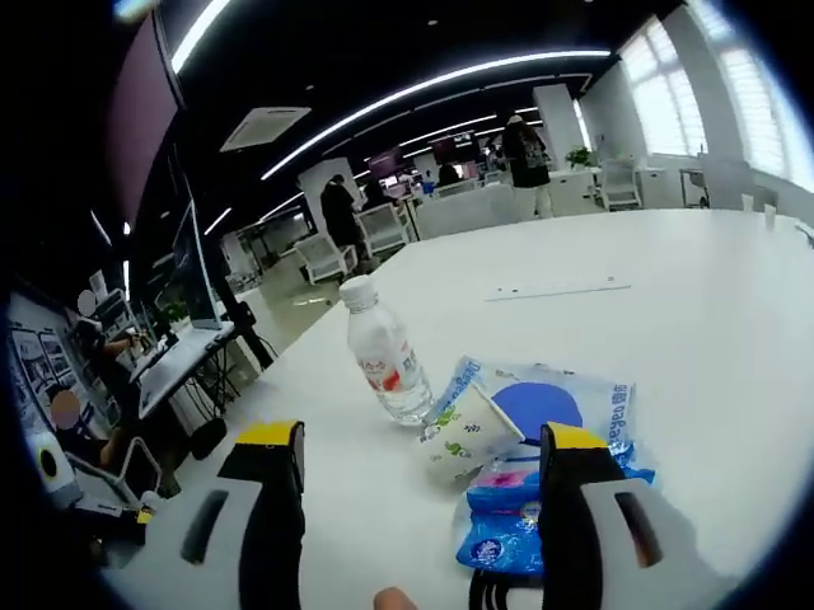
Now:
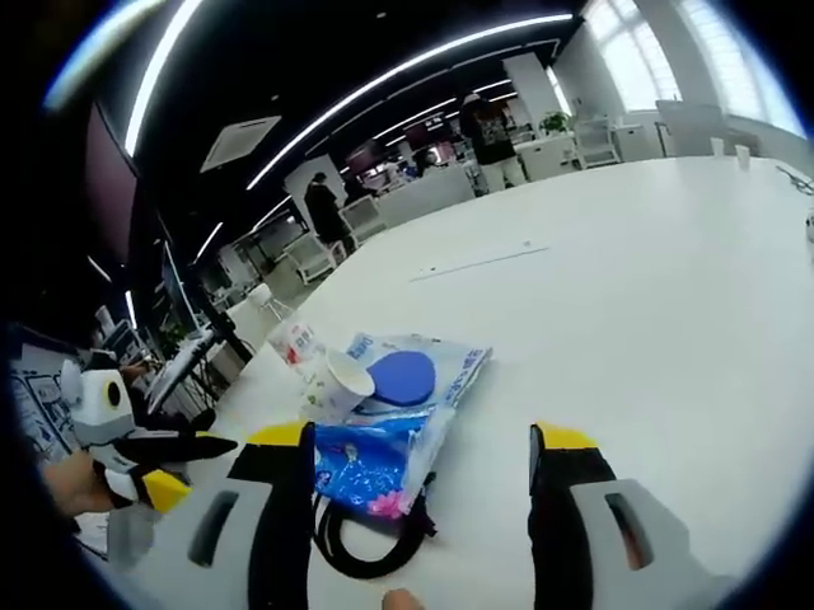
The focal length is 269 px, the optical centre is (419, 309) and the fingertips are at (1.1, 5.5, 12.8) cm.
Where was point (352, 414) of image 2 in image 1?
[497, 462]
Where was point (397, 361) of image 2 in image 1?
[527, 393]
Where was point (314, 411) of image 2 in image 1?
[454, 461]
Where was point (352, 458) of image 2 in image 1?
[533, 519]
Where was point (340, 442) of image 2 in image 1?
[514, 503]
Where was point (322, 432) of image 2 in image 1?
[482, 494]
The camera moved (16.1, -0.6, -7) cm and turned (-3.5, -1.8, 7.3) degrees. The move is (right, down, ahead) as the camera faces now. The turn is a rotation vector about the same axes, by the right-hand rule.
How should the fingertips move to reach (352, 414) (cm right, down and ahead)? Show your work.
In image 1: (497, 462)
Lens distortion: too large to triangulate
Depth by eye ≈ 28.0 cm
Right of the camera ≈ -7.5 cm
Down from the camera ≈ 11.9 cm
Offset = (right, down, depth) - fingertips = (-7.5, 11.9, 28.0) - (1.1, 5.5, 12.8) = (-8.6, 6.4, 15.2) cm
Between the fingers? no
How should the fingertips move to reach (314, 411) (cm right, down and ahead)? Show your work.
In image 1: (454, 461)
Lens distortion: too large to triangulate
Depth by eye ≈ 25.7 cm
Right of the camera ≈ -11.2 cm
Down from the camera ≈ 10.9 cm
Offset = (right, down, depth) - fingertips = (-11.2, 10.9, 25.7) - (1.1, 5.5, 12.8) = (-12.3, 5.4, 12.9) cm
Between the fingers? no
